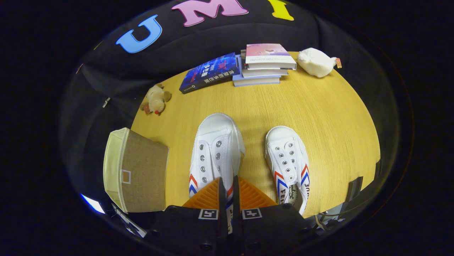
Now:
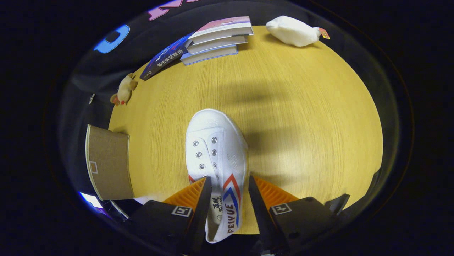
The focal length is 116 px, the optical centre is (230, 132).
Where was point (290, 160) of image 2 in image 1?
[325, 156]
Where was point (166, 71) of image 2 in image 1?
[212, 88]
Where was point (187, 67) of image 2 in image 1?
[237, 88]
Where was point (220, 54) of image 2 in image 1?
[267, 82]
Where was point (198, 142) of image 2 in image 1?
[281, 147]
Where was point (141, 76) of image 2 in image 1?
[181, 89]
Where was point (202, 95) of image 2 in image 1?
[262, 115]
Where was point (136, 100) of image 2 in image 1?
[175, 112]
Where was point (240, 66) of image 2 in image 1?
[285, 94]
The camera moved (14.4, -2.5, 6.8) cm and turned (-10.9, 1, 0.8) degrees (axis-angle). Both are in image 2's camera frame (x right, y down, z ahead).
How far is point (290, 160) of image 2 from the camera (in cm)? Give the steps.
In image 1: (325, 156)
Lens distortion: too large to triangulate
Depth ≈ 16.0 cm
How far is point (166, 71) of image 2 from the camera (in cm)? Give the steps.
In image 1: (212, 88)
Lens distortion: too large to triangulate
Depth ≈ 31.2 cm
